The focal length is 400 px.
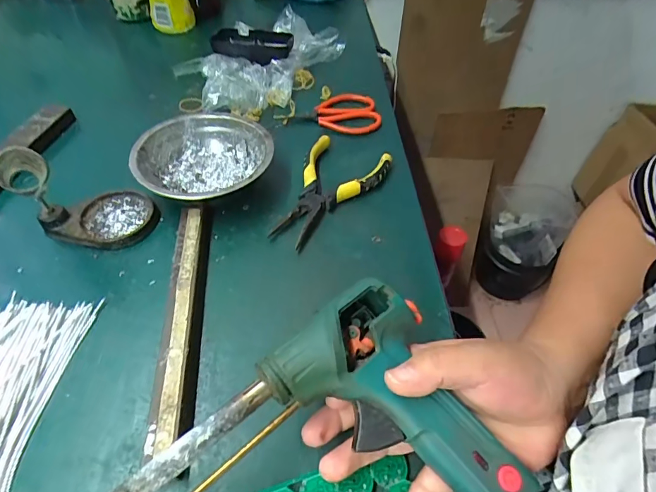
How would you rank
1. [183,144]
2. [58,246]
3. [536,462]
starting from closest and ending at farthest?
[536,462] < [58,246] < [183,144]

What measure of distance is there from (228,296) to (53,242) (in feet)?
0.551

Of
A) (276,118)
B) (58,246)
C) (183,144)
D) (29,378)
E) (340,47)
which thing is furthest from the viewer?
(340,47)

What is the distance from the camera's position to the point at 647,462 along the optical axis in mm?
166

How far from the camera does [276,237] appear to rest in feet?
1.183

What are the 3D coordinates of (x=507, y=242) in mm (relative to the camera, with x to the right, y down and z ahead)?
(458, -8, 1027)

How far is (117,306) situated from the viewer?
0.315 metres

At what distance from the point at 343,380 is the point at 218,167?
25.7 centimetres

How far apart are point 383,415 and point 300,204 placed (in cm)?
21.4

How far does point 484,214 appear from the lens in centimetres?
103.5

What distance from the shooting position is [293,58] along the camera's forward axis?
1.680 feet

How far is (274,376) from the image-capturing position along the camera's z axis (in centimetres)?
21.0

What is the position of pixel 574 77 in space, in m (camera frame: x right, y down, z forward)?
(0.471, -0.321, 0.768)

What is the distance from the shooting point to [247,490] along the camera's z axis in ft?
0.788

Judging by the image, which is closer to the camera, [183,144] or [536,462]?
[536,462]

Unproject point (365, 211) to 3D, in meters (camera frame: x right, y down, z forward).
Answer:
(0.036, -0.033, 0.387)

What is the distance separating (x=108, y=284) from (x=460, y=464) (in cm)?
28.5

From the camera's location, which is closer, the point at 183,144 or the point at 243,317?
the point at 243,317

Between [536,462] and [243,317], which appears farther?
[243,317]

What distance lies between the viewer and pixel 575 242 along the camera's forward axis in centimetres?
30.7

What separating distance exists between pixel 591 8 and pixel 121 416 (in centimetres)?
85.9

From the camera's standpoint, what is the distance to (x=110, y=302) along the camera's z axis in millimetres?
317

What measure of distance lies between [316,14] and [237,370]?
52.5 centimetres
